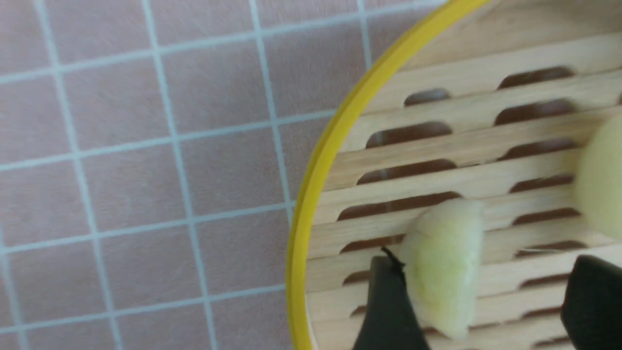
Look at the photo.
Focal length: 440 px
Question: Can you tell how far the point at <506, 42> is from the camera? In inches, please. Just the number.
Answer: 7.1

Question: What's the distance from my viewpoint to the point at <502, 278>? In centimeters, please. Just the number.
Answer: 19.2

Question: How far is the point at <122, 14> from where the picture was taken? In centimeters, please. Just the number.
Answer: 20.8

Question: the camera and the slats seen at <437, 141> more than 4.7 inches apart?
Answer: Yes

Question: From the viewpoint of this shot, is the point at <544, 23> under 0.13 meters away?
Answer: No

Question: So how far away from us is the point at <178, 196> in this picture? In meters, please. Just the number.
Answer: 0.220

